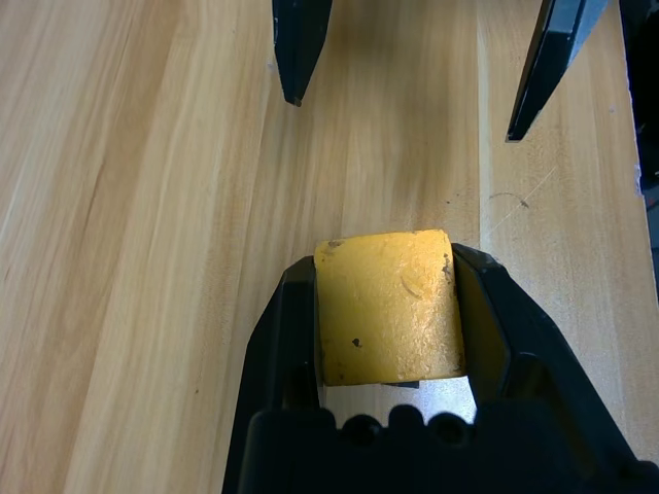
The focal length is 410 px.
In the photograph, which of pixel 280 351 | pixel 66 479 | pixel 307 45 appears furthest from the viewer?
pixel 66 479

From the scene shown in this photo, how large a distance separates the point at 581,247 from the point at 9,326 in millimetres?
342

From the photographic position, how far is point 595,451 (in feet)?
0.210

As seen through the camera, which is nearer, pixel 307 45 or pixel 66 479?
pixel 307 45

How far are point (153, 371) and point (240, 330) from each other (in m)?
0.054

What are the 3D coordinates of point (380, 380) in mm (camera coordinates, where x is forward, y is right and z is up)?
(115, 15, -37)

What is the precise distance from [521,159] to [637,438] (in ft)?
0.528

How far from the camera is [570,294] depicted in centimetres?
22.4

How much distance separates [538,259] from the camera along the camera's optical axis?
229 millimetres

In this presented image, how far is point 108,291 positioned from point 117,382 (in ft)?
0.178

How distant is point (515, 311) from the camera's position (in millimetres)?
92

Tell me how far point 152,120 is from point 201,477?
0.723 feet

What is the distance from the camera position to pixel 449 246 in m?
0.120

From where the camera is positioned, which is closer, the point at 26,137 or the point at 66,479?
the point at 66,479

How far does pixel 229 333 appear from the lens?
235 mm

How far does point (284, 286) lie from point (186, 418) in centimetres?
15.8

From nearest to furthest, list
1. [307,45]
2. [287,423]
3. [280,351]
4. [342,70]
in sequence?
[287,423] → [280,351] → [307,45] → [342,70]

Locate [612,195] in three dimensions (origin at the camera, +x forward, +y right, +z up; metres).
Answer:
(0.235, 0.165, 0.032)

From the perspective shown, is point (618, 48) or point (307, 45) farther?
point (618, 48)

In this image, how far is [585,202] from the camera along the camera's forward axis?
0.235 metres

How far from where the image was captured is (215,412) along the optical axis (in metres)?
0.224

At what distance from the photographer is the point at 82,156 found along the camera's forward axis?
0.875 ft

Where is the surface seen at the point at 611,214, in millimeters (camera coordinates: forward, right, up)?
(232, 163, 20)
